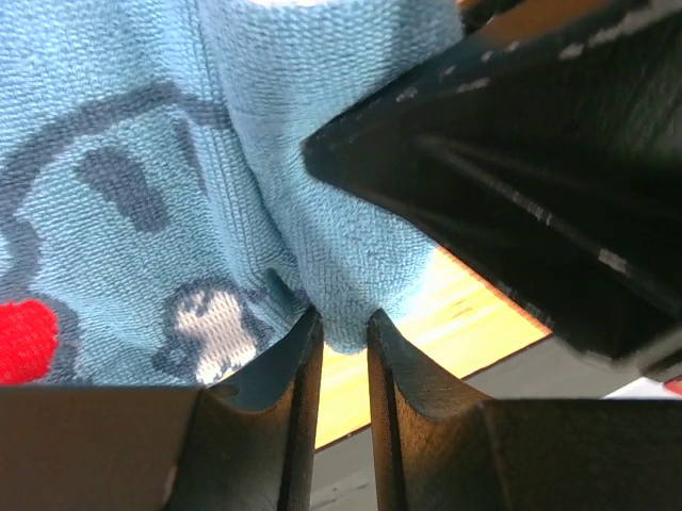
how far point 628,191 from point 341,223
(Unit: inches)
2.6 in
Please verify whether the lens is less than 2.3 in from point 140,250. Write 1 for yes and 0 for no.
0
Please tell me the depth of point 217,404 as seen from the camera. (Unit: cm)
3.7 cm
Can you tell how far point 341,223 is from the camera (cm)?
11.0 cm
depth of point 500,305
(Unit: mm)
203 mm
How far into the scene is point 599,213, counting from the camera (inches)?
2.6 in
